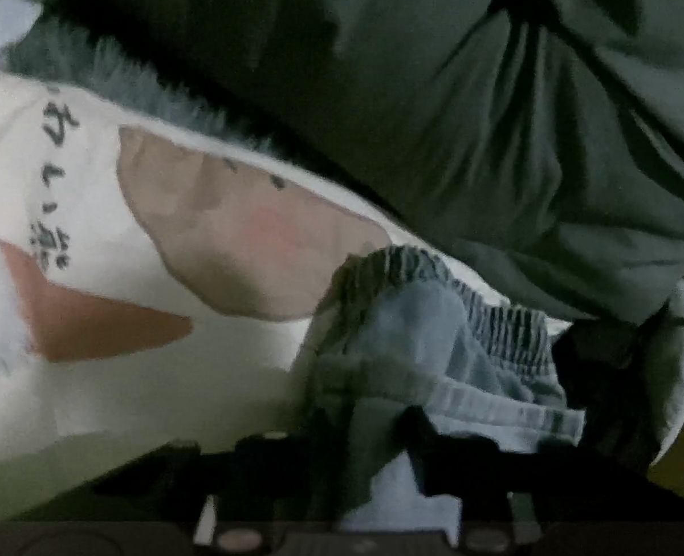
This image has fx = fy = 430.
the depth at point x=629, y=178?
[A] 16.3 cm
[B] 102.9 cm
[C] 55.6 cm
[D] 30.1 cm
D

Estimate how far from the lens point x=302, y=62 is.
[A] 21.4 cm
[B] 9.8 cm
A

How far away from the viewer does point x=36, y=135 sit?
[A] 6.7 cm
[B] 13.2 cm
B

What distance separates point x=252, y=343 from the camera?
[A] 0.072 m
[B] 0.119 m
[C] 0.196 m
C

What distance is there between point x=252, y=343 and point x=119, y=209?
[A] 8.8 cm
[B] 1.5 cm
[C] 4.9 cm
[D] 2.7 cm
A

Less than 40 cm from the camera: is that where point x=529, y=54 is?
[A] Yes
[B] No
A

